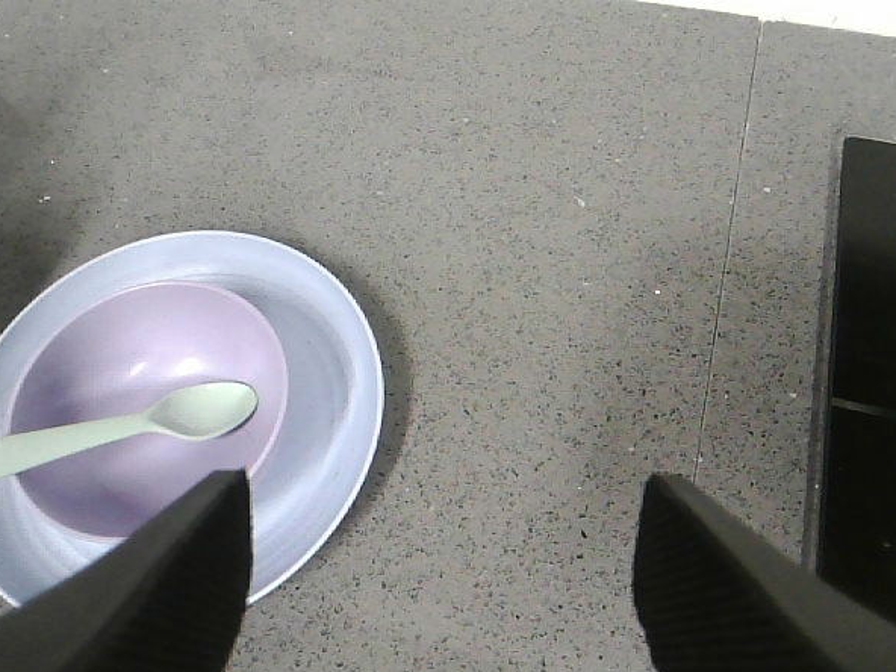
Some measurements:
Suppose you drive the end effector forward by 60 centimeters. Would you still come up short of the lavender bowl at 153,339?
no
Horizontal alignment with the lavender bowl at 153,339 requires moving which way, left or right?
Left, I think.
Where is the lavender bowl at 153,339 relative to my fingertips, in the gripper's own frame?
Shift 16.0 centimeters to the left, 7.9 centimeters down and 28.4 centimeters forward.
